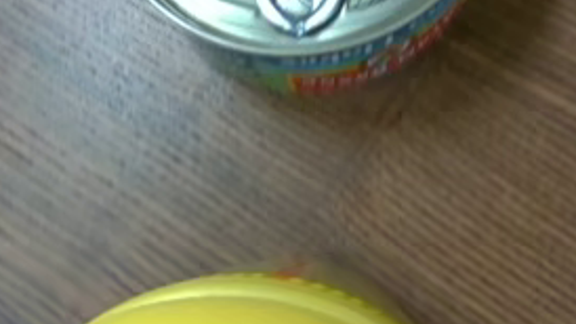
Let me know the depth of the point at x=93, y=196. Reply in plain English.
In camera coordinates, the point at x=93, y=196 has a depth of 16 centimeters.

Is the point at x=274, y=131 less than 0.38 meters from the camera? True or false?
true

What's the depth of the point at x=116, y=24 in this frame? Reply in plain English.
Seen from the camera, the point at x=116, y=24 lies at a depth of 16 centimeters.

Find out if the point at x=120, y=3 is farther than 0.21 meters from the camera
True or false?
false

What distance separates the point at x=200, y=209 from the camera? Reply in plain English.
The point at x=200, y=209 lies at roughly 15 centimeters from the camera.

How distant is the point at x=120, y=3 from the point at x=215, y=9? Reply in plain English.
The point at x=215, y=9 and the point at x=120, y=3 sit about 5 centimeters from each other.

